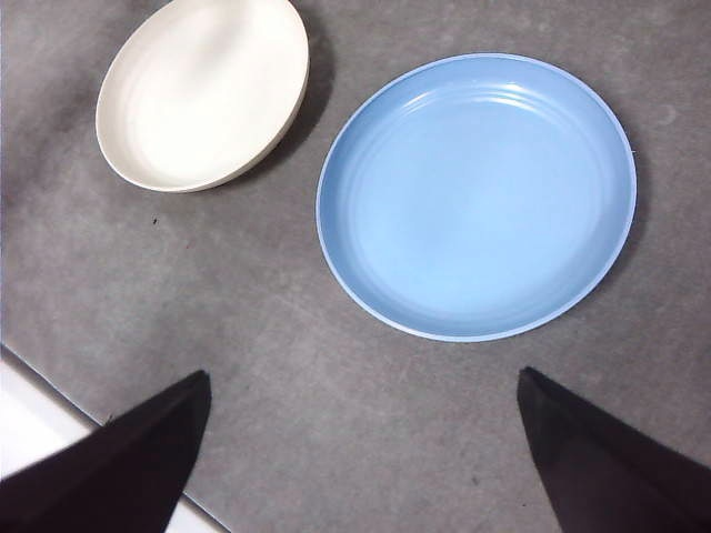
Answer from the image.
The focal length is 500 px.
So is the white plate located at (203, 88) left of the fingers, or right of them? Left.
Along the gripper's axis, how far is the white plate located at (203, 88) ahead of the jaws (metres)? 0.357 metres.
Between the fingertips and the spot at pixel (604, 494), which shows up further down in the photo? The spot at pixel (604, 494).
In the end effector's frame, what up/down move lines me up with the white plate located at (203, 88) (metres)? Up: 0.057 metres.
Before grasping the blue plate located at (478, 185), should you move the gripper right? Yes.
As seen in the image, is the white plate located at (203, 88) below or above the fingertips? Above.
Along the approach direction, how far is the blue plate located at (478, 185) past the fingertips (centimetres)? 23.3 centimetres.
